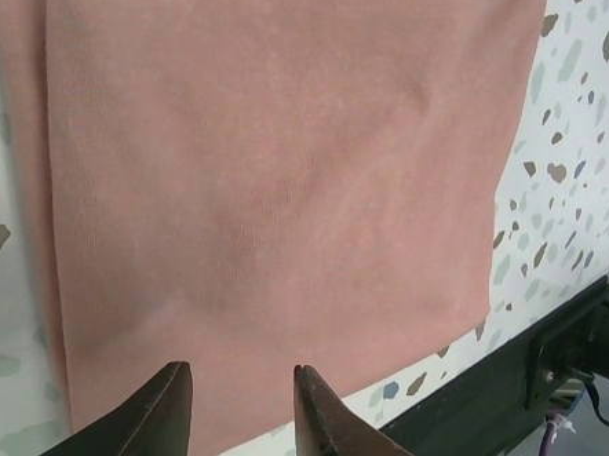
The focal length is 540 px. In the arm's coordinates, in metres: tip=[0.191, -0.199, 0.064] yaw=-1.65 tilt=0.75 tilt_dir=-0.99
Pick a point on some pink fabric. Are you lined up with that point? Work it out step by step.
Pink fabric: at (263, 135)
Going straight down, the gripper lands at: (162, 311)
Gap right in the image ≈ 0.041 m
Gap up in the image ≈ 0.055 m
Image right, in the arm's axes = (cos(yaw), sin(yaw)) = (cos(-1.65), sin(-1.65)) = (-0.079, -0.997)
Image up, in the arm's axes = (-sin(yaw), cos(yaw)) = (0.997, -0.079)
Move = gap right × image right + gap up × image up = 0.041 × (-0.079, -0.997) + 0.055 × (0.997, -0.079) = (0.052, -0.045) m
New position = tip + move = (0.191, -0.199) + (0.052, -0.045) = (0.243, -0.244) m
Distance to move = √(0.052² + (-0.045)²) = 0.069 m
Lined up (within 0.02 m)? 0.069 ≥ 0.02, so no
